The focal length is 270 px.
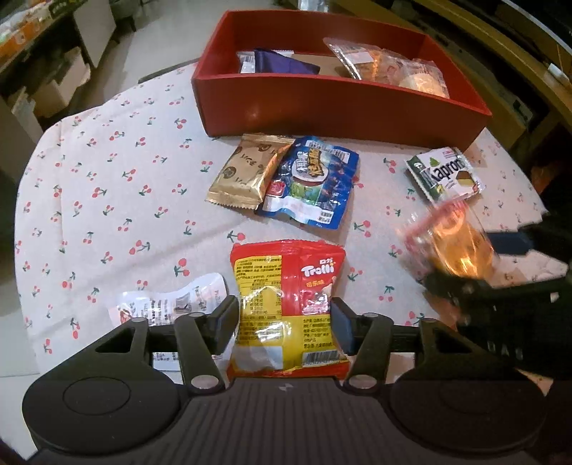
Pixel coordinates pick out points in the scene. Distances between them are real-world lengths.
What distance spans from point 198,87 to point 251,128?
0.064 m

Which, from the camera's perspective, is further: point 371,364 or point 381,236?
point 381,236

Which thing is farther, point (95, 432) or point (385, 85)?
point (385, 85)

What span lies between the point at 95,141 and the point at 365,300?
0.313 meters

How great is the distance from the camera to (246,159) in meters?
0.207

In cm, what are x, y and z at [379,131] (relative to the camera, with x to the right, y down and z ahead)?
(8.8, -10.5, 22.7)

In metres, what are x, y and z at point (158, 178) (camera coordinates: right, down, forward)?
(-0.113, -0.056, 0.213)

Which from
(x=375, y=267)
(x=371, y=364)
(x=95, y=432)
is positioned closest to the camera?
(x=95, y=432)

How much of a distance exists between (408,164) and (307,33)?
0.230 metres

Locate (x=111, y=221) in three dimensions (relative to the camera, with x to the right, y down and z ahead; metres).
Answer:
(-0.149, -0.018, 0.194)

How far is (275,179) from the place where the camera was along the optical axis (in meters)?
0.205

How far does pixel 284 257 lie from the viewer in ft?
0.532

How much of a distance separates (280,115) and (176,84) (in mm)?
165

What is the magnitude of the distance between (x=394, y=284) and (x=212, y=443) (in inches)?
6.94

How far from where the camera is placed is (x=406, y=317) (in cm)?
17.7

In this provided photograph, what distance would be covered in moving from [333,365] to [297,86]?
0.644ft

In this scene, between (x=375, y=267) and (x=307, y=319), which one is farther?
(x=375, y=267)

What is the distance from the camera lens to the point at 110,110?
24.4 centimetres

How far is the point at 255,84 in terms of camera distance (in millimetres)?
180

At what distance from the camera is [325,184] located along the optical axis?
0.199 m

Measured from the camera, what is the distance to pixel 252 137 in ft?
0.728

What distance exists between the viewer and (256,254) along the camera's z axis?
0.541 feet

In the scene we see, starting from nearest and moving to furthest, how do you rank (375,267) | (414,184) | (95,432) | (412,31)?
1. (95,432)
2. (375,267)
3. (414,184)
4. (412,31)
